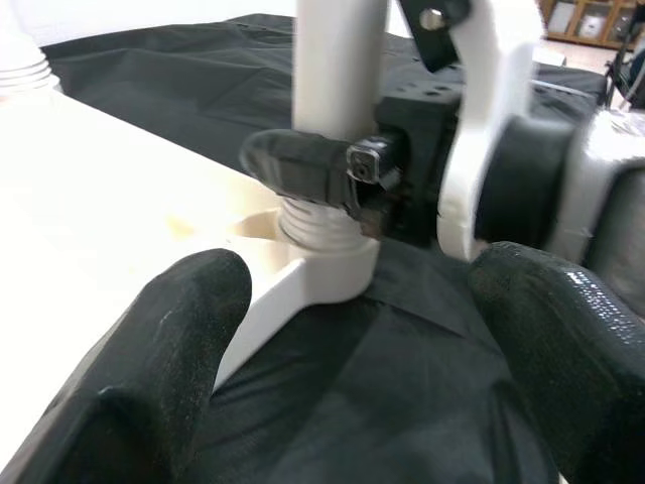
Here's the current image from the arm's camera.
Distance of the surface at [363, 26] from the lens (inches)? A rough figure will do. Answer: Approximately 5 inches
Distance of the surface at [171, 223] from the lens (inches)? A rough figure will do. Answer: Approximately 8 inches
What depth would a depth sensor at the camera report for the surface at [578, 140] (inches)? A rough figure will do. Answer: Approximately 4 inches
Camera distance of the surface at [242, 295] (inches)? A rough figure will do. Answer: Approximately 4 inches
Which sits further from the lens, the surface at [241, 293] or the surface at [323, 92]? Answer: The surface at [323, 92]
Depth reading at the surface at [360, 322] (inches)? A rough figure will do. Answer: Approximately 8 inches
